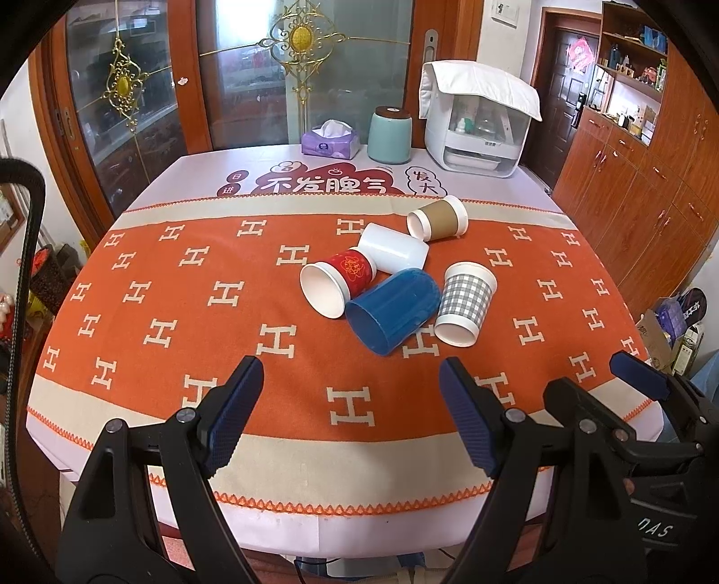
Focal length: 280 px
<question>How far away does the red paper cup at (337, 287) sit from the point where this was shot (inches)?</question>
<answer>About 12.2 inches.</answer>
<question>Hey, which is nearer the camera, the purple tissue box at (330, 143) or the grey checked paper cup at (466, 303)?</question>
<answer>The grey checked paper cup.</answer>
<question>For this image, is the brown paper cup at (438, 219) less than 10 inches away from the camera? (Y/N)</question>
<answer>N.</answer>
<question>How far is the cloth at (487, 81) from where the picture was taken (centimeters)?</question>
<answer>About 47.5 centimeters.</answer>
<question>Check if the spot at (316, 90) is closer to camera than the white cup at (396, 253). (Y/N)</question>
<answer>N.</answer>
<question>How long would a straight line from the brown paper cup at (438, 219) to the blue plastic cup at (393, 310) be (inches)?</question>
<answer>About 8.1 inches.</answer>
